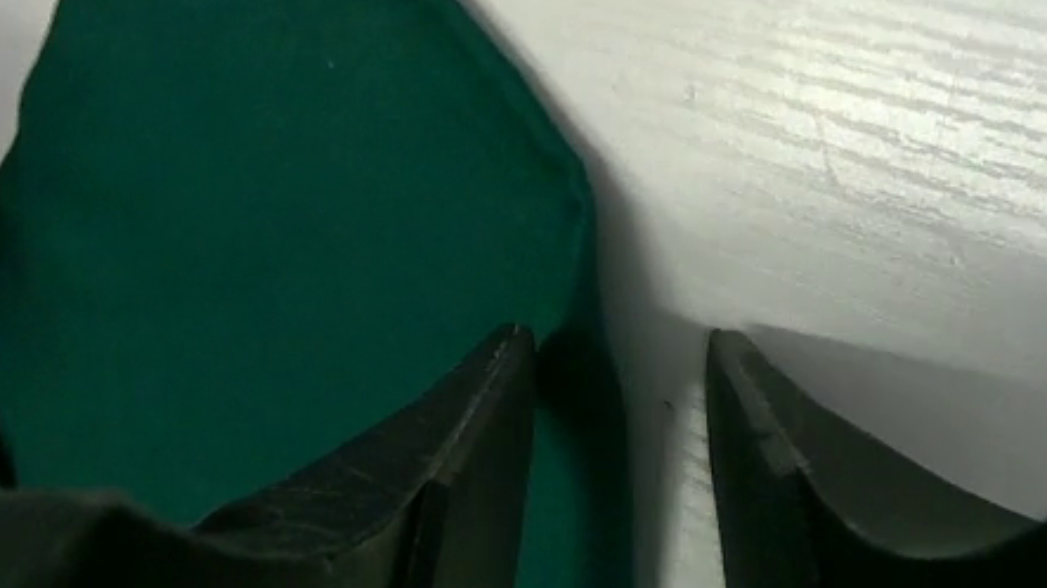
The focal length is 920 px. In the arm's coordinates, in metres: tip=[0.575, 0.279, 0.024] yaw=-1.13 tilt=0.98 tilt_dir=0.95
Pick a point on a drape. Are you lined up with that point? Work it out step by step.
Drape: pixel (272, 175)
Spot straight below the gripper: (634, 343)
Gap right in the picture ≈ -0.097 m
Gap up in the picture ≈ 0.029 m
Picture right, in the arm's axes = (cos(yaw), sin(yaw)) = (cos(-1.13), sin(-1.13)) = (0.427, -0.904)
Picture up, in the arm's axes = (-sin(yaw), cos(yaw)) = (0.904, 0.427)
Move = gap right × picture right + gap up × picture up = -0.097 × (0.427, -0.904) + 0.029 × (0.904, 0.427) = (-0.015, 0.100) m
New position = tip + move = (0.575, 0.279) + (-0.015, 0.100) = (0.560, 0.379) m
Distance to move = √((-0.015)² + 0.100²) = 0.101 m
Lined up (within 0.02 m)? 0.101 ≥ 0.02, so no
